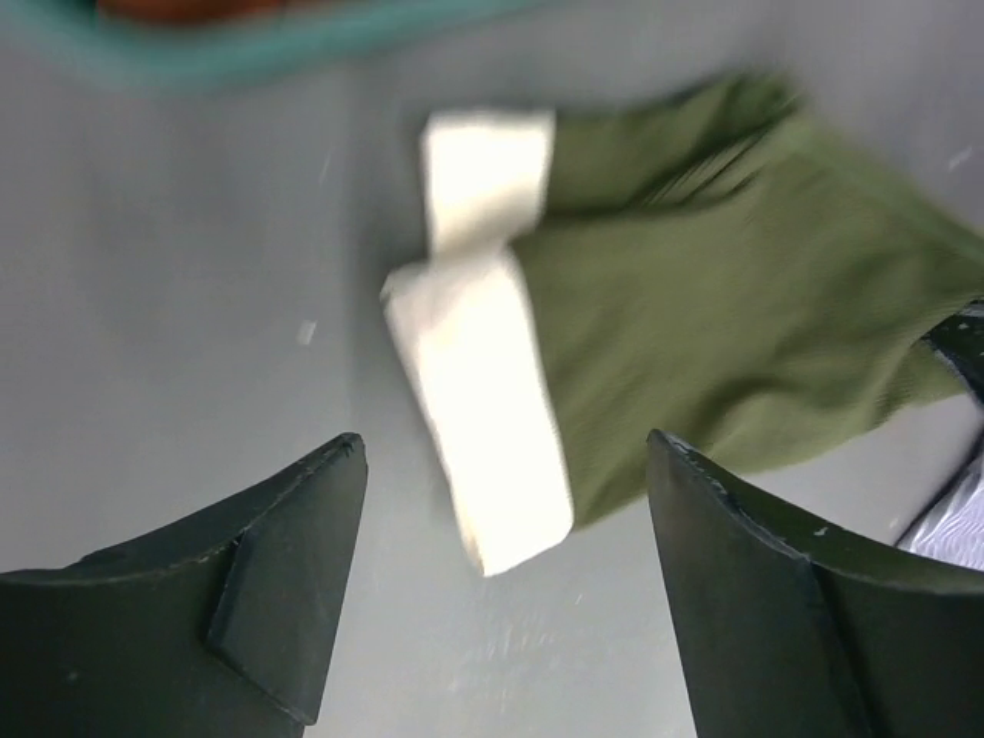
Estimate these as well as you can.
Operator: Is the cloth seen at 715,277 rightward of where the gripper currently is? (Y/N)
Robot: Y
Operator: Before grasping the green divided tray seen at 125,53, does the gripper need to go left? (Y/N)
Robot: Y
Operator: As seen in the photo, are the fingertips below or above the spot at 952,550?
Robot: above
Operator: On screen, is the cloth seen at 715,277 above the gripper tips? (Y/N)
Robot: Y
